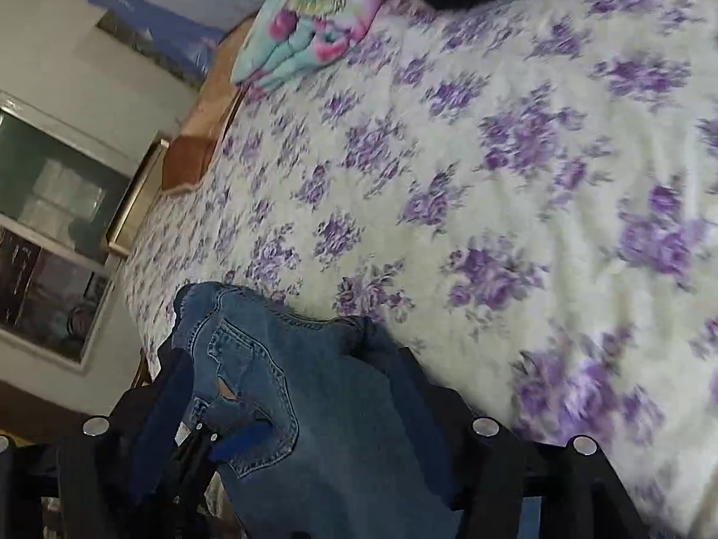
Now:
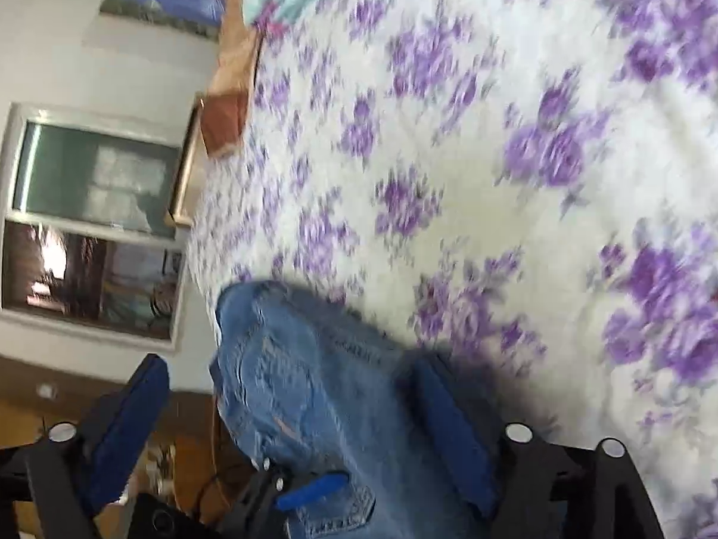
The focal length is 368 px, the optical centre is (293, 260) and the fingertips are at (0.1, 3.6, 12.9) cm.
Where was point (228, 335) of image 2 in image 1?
[188, 317]
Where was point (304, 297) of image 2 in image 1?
[254, 295]
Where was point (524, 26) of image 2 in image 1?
[435, 135]
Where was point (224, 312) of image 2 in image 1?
[186, 300]
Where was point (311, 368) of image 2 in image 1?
[258, 338]
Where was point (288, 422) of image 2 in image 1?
[229, 383]
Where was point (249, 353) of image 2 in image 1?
[205, 329]
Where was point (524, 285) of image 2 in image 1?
[405, 275]
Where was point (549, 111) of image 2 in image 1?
[435, 185]
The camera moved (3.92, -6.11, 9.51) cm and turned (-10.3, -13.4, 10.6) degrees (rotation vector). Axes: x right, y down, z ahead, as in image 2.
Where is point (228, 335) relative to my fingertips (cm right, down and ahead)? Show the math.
Same point in image 1: (188, 317)
Lens distortion: small
With the camera's turn undone = (188, 317) rotated by (10.3, 13.4, -10.6) degrees = (283, 259)
Disparity in y = 259 − 335 = -76 px
Pixels from centre = 259 − 260 = -1 px
Depth = (focal length × move down − pixels from centre × move ahead) ÷ disparity = (368 × (-6.11) − (-1) × 9.51) ÷ (-76) = (-2248.48 − (-9.51)) ÷ (-76) = -2238.97 ÷ (-76) = 29.5 cm
Right of the camera = (x − centre x) × depth ÷ focal length = (228 − 293) × 29.5 ÷ 368 = -5.2 cm
Down from the camera = (y − centre y) × depth ÷ focal length = (335 − 260) × 29.5 ÷ 368 = 6.0 cm
Offset = (right, down, depth) − fingertips = (-5.2, 6.0, 29.5) − (0.1, 3.6, 12.9) = (-5.3, 2.4, 16.6) cm
Is that point where the fingertips would close? no
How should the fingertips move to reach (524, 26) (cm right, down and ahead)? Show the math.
Same point in image 1: (435, 135)
Lens distortion: too large to triangulate
Estimated depth ≈ 12.4 cm
Right of the camera ≈ 11.2 cm
Down from the camera ≈ -11.3 cm
Offset = (right, down, depth) − fingertips = (11.2, -11.3, 12.4) − (0.1, 3.6, 12.9) = (11.1, -14.9, -0.5) cm
Is that point where the fingertips would close? no
